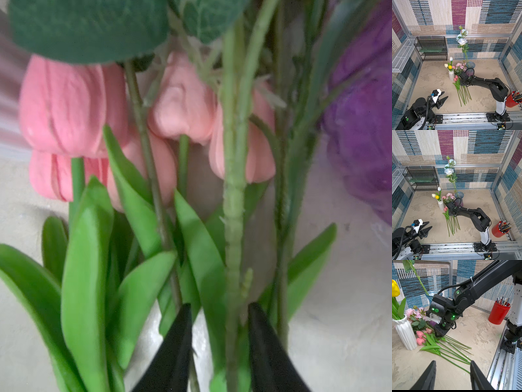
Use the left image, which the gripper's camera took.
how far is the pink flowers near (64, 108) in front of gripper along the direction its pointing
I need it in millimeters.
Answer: 17 mm
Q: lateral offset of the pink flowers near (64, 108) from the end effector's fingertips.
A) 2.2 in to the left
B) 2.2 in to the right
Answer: A
